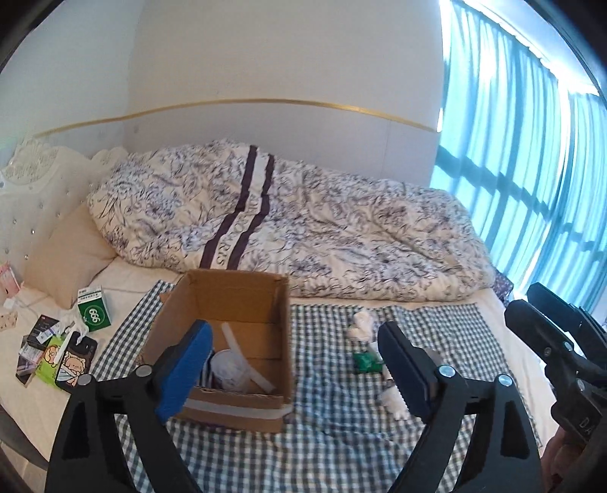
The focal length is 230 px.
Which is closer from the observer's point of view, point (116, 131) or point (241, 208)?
point (241, 208)

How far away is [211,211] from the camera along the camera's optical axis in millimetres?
792

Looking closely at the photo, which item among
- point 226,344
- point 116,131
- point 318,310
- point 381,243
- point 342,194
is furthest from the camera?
point 116,131

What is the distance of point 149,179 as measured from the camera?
2.327ft

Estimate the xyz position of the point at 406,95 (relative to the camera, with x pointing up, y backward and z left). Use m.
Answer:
(0.905, -0.939, -0.620)

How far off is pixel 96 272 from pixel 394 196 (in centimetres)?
113.8

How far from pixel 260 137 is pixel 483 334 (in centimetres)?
130.9

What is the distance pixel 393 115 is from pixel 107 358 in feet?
5.023

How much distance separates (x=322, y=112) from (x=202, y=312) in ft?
3.632

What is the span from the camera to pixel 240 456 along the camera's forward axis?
10.57 inches

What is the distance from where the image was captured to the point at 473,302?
61.3 cm

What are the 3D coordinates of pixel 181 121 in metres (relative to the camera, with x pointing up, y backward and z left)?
(0.821, -1.085, 0.667)

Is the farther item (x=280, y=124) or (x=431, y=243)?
(x=280, y=124)

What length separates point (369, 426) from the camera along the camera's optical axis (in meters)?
0.324

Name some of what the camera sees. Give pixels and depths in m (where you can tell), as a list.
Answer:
- green carton [92,312]
- quilt [303,234]: 0.797 m
- checked cloth [326,429]: 0.325 m
- green packet [364,361]: 0.422 m
- white cup [228,370]: 0.333 m
- cardboard box [228,338]: 0.474 m

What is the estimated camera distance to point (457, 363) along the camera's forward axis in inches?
16.47

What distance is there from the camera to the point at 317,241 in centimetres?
75.9

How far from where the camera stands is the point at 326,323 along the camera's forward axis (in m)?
0.548
